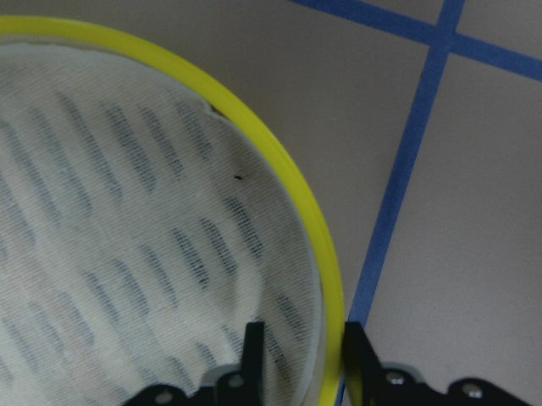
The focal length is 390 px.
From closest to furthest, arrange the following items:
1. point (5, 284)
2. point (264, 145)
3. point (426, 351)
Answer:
1. point (264, 145)
2. point (5, 284)
3. point (426, 351)

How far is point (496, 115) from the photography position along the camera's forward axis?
0.185 metres

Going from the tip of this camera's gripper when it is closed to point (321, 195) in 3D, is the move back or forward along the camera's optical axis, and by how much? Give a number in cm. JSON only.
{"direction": "forward", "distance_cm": 2.7}

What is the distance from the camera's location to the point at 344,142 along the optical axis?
0.604 feet

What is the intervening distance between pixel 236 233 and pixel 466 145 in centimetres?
11.6

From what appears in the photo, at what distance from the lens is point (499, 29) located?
18.0cm

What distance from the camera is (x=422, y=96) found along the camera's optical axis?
18.3 centimetres

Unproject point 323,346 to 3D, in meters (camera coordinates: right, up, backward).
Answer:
(0.018, -0.057, -0.153)

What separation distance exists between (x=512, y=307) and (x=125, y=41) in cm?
21.1

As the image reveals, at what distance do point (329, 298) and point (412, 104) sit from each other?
0.100 meters

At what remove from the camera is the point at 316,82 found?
0.592 feet

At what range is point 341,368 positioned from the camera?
0.490ft

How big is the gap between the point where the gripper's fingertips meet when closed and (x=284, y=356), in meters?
0.012

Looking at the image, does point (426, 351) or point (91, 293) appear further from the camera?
point (426, 351)

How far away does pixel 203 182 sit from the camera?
16.7 centimetres

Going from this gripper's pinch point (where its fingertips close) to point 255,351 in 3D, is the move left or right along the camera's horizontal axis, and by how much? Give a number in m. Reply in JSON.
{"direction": "left", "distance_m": 0.018}

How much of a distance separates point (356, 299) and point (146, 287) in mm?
100

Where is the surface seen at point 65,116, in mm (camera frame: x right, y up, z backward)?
(-86, 35, -160)

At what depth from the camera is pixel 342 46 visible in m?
0.179

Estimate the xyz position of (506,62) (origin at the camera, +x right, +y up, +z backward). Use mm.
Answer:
(108, 65, -182)

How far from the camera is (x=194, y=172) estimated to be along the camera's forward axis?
16.7 cm

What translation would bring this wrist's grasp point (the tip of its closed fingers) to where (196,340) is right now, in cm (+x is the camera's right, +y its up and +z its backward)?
(-4.6, -0.2, -1.4)

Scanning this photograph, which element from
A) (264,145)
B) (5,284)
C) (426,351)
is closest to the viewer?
(264,145)

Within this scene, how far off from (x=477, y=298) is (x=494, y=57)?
0.117 metres

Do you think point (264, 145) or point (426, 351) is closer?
point (264, 145)

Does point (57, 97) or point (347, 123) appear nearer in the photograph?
point (57, 97)

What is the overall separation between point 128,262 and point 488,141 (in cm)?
17.6
